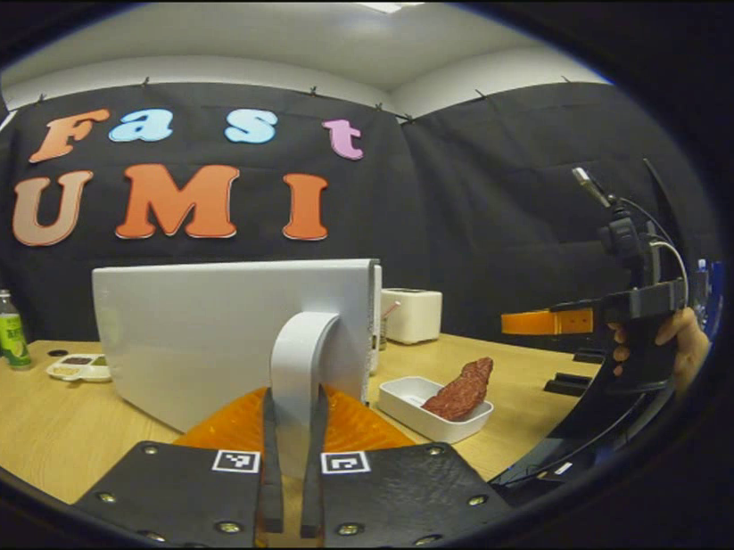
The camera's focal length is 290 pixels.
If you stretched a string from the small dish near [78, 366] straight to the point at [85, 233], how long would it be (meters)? It comes to 0.488 m.
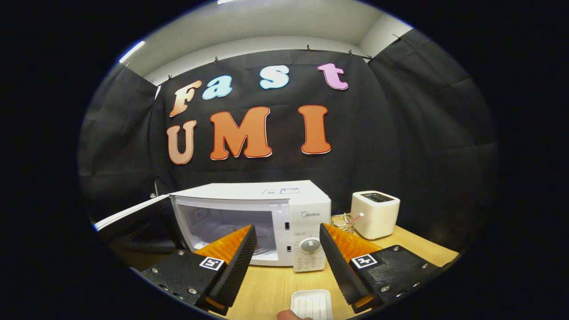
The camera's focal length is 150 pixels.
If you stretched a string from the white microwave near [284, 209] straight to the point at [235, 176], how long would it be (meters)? It comes to 0.491 m.
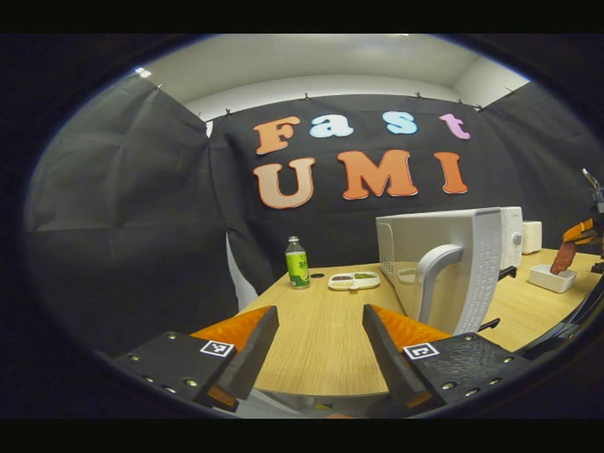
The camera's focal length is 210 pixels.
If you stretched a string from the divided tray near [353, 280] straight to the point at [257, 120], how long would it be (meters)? It comes to 1.119 m.
